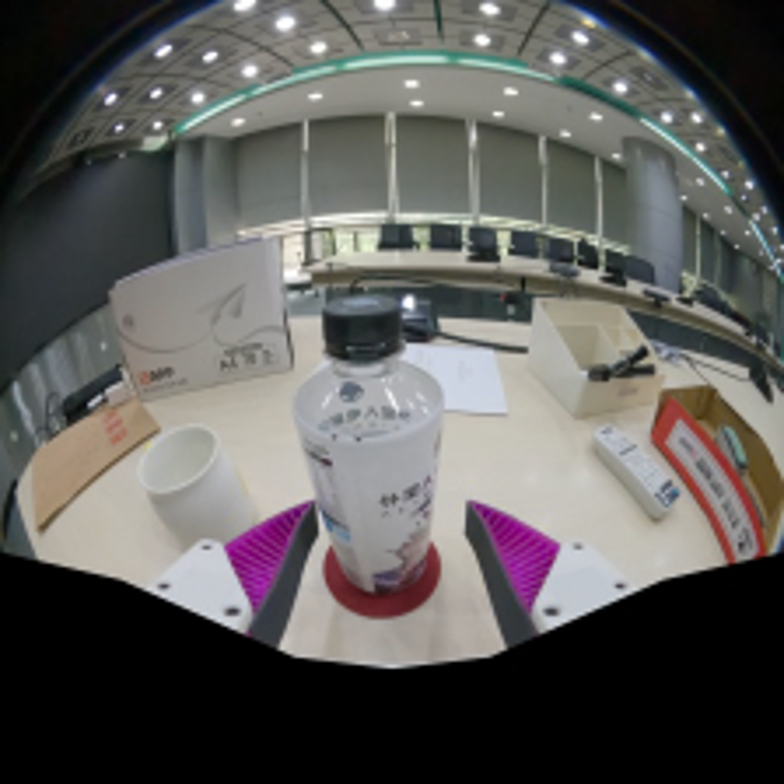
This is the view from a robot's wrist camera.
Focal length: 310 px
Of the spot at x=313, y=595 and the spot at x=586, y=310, the spot at x=313, y=595 is lower.
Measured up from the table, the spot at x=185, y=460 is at 57 millimetres.
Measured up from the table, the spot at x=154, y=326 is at 133 millimetres.
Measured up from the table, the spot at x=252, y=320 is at 102 millimetres.
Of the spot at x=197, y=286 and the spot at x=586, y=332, the spot at x=197, y=286 is higher.
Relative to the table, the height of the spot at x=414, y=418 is 156 millimetres.
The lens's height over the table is 224 millimetres.
